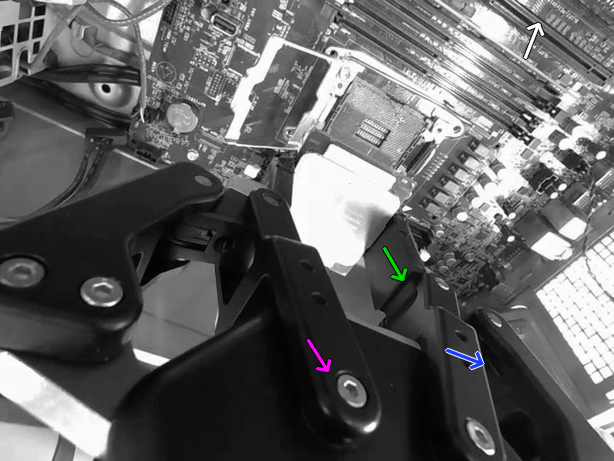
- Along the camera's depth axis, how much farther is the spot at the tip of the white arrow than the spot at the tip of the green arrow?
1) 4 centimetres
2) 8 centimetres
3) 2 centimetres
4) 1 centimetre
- 2) 8 centimetres
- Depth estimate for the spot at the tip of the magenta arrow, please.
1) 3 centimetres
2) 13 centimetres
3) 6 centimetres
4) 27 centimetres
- 3) 6 centimetres
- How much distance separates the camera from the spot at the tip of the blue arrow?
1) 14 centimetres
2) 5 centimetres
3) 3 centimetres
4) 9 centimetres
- 4) 9 centimetres
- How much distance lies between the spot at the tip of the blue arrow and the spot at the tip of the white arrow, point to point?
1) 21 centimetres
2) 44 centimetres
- 1) 21 centimetres
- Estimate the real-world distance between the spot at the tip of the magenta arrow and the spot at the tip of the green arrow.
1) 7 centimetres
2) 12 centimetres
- 1) 7 centimetres
